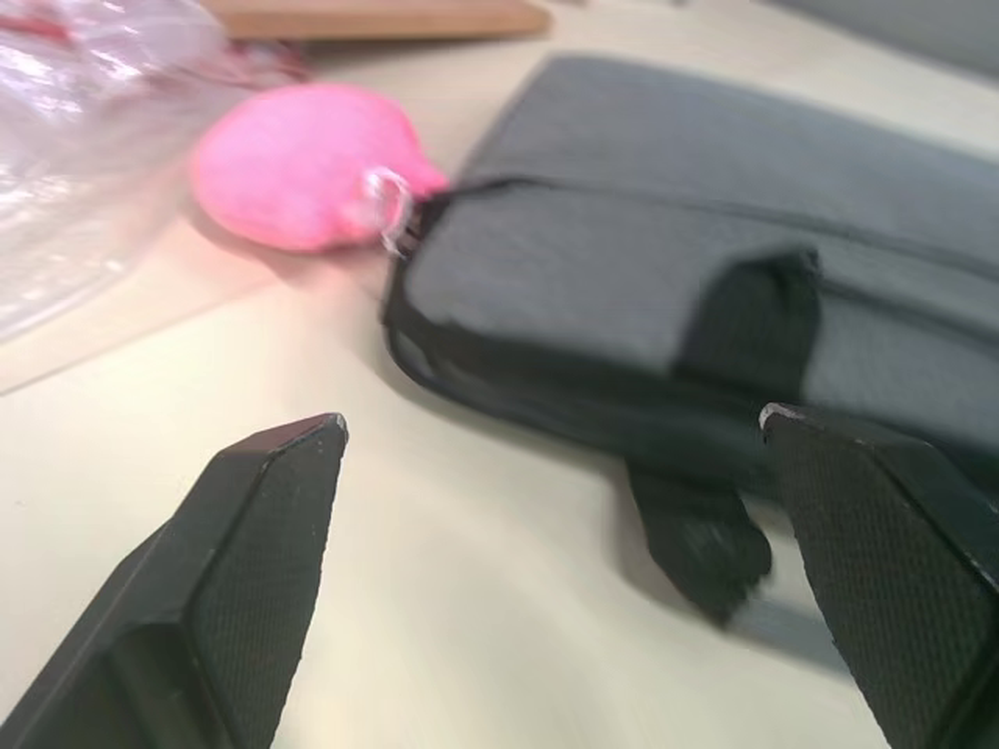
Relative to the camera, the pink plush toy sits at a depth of 25.7cm.
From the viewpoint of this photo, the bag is 23.1cm away.
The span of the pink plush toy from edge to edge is 9.5cm.
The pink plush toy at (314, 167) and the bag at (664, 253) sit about 14.8cm from each other.
